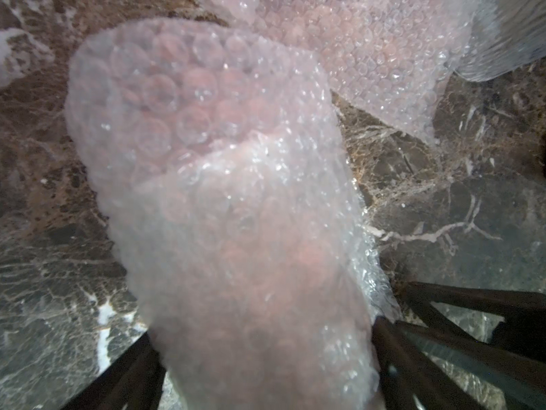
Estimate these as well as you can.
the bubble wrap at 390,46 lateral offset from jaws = 9 cm to the right
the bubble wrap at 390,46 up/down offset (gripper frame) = 11 cm up
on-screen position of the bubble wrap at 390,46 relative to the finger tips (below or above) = above
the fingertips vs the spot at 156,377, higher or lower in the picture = higher
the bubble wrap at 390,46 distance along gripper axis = 14 cm
